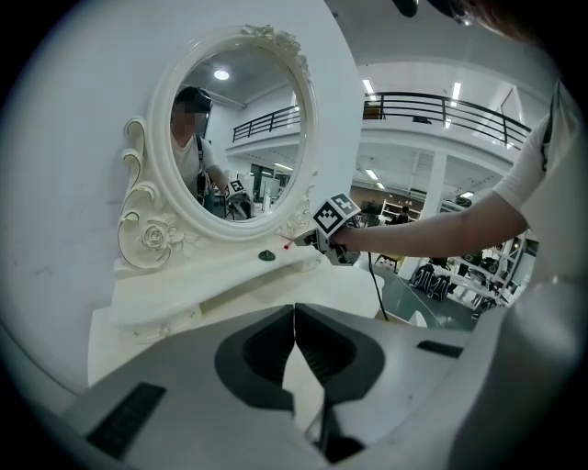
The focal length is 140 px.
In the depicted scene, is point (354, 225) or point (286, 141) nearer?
point (354, 225)

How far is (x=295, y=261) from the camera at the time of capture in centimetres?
46.8

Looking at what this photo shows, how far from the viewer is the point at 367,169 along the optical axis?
148.90 inches

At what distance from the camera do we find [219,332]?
0.203 feet

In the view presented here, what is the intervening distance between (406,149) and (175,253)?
3.444 m

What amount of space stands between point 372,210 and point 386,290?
3769 mm

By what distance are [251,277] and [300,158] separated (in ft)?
1.591

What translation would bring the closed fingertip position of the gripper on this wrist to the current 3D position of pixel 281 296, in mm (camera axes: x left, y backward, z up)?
(38, -300, -134)

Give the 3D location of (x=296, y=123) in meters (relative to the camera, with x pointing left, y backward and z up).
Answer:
(-0.133, -3.080, 2.981)

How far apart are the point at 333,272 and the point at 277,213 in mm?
358

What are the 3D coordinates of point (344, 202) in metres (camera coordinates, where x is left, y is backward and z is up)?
(-0.115, -0.287, 0.073)

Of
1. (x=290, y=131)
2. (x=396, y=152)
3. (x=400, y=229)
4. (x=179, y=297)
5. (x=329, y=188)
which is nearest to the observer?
(x=179, y=297)

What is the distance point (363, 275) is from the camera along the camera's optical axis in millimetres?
597

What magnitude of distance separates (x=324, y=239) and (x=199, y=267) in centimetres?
31.9

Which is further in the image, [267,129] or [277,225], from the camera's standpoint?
[267,129]

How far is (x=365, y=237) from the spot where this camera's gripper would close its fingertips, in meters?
0.236

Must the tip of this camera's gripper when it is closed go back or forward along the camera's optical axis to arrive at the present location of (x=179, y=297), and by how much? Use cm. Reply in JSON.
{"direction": "forward", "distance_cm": 10.6}

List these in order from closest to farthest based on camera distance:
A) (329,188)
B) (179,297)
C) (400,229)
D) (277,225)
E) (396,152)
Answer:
(179,297), (400,229), (277,225), (329,188), (396,152)

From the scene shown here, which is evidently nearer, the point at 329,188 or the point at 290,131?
the point at 329,188

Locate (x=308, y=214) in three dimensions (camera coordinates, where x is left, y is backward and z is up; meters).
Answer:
(-0.079, -0.638, 0.101)

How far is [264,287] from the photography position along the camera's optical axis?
1.424 ft

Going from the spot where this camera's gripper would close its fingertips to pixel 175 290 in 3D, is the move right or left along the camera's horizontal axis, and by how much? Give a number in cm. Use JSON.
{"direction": "left", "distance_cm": 24.8}

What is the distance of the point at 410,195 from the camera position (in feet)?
13.226

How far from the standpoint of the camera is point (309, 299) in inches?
16.26

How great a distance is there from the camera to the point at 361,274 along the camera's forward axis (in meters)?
0.603

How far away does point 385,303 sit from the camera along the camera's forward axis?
1.480m

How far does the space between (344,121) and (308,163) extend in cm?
46.6
